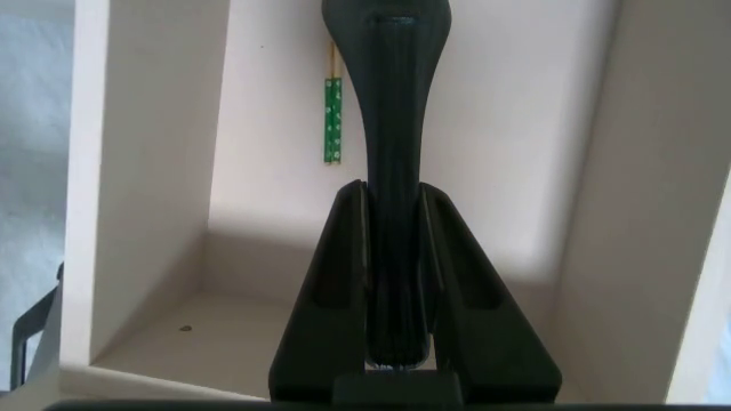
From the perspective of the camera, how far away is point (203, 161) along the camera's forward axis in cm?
32.3

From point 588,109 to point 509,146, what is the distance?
7.1 centimetres

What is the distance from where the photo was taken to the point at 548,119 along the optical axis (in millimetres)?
310

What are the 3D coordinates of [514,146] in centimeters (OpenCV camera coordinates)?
(12.9, -4.9, 31.5)

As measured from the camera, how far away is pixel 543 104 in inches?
12.16

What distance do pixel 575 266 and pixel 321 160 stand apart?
233 mm

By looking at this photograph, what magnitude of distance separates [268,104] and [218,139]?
0.056 m

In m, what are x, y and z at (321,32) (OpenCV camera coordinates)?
(-0.034, -0.144, 0.311)

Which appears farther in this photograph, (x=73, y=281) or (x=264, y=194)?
(x=264, y=194)

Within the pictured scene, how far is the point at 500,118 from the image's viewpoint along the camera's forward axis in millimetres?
311

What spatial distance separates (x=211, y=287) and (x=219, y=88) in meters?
0.185

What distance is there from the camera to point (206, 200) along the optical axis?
0.338 metres

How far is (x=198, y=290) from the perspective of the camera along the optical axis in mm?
344

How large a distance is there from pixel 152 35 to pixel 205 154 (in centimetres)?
10.8

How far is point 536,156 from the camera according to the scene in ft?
1.028

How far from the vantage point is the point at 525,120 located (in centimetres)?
31.2

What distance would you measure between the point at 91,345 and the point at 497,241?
1.018ft

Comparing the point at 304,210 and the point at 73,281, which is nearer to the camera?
the point at 73,281

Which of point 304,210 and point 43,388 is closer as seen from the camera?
point 43,388

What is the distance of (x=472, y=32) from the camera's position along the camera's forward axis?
0.299m

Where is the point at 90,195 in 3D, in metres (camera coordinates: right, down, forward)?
(-0.155, -0.005, 0.212)
